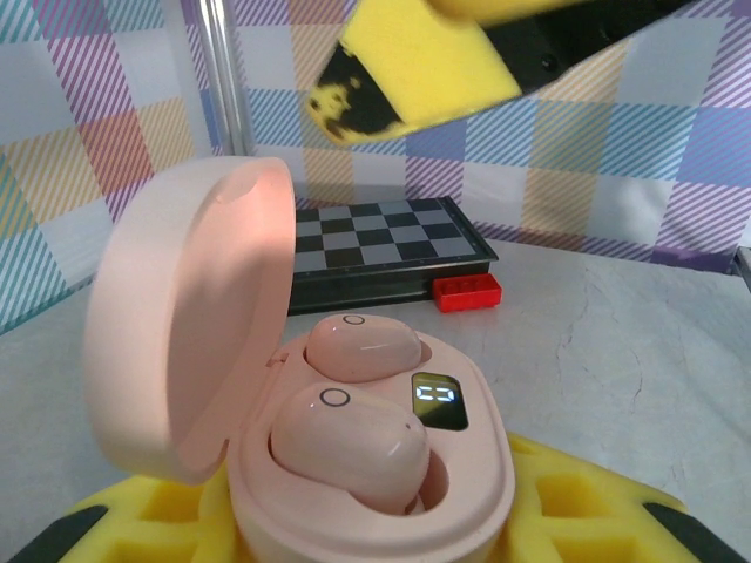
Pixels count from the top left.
The charging case near 225,304 lies, in relation to the earbud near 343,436, on the left side of it in the image.
Vertical direction in the photo, the charging case near 225,304 to the earbud: down.
